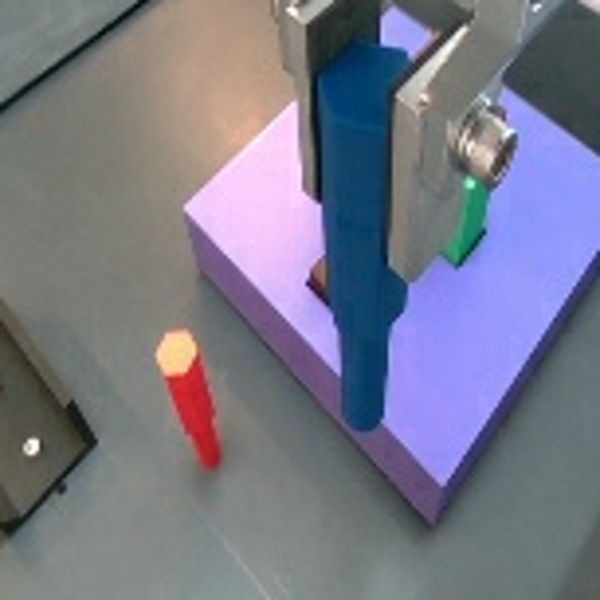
Question: If you measured from the camera, would the point at (441, 88) or the point at (5, 464) be closer?
Answer: point at (441, 88)

Question: Which of the two, the point at (80, 143) or the point at (409, 194), is further from the camera?
Answer: point at (80, 143)

Question: Which one's further back, the point at (417, 96) or the point at (562, 378)?
Answer: point at (562, 378)

Question: i need the depth for the point at (441, 147)
Answer in cm.
Answer: 11

